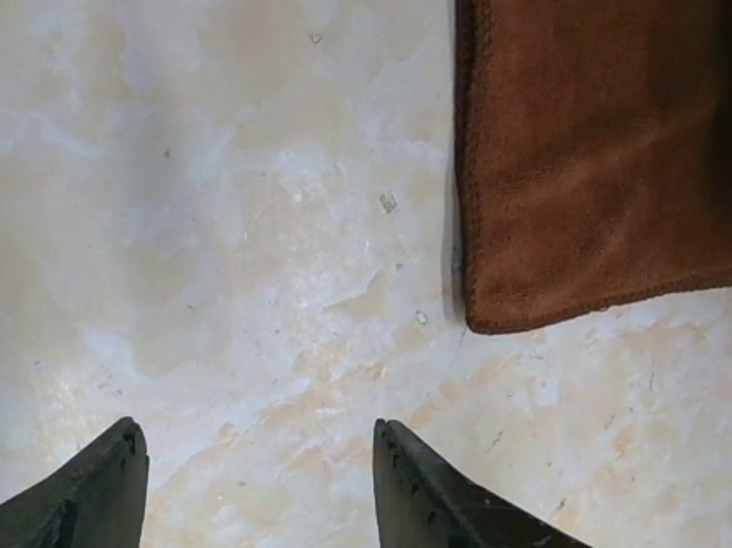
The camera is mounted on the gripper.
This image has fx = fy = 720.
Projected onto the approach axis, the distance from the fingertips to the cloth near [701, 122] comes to 7.0 inches.
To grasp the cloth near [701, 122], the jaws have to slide right.
